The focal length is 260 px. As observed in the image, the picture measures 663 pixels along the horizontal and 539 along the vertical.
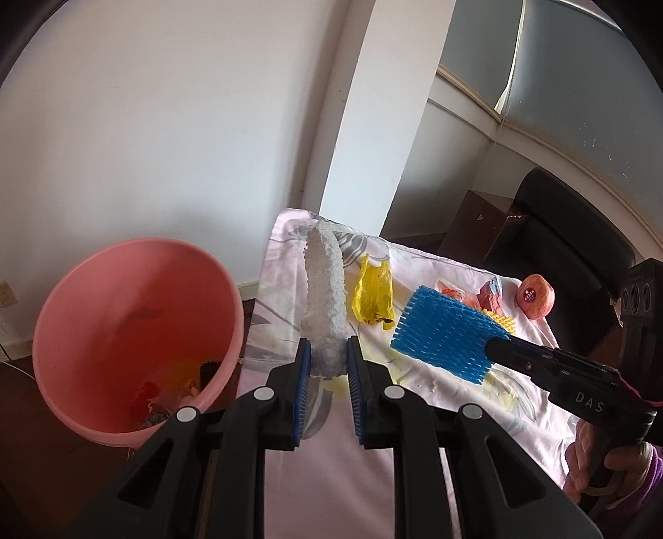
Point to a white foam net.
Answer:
[325, 290]

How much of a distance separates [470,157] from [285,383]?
162.9cm

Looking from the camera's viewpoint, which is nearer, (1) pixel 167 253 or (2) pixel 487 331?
(2) pixel 487 331

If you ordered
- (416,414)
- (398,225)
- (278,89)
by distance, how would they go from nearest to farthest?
(416,414) < (278,89) < (398,225)

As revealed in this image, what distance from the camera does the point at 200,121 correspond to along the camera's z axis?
431 millimetres

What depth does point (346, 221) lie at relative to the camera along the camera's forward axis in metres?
0.74

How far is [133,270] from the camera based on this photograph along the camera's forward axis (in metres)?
0.24

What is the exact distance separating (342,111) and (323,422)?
1.943 feet

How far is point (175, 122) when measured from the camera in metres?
0.40

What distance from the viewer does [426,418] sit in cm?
6.4

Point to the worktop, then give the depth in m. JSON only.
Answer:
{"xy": [286, 265], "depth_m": 0.305}

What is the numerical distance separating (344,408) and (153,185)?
23.75 inches

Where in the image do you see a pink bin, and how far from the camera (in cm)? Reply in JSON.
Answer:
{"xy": [124, 332], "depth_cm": 26.2}

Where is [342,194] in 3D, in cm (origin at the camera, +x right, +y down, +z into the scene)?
(3.2, -23.7, 66.3)

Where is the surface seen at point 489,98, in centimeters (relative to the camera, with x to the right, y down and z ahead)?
(90.5, -104.1, 95.9)

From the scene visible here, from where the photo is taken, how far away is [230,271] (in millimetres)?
777

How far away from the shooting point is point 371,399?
0.252 ft

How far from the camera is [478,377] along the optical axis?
0.17 meters

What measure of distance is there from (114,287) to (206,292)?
0.13 m

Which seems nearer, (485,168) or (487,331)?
(487,331)
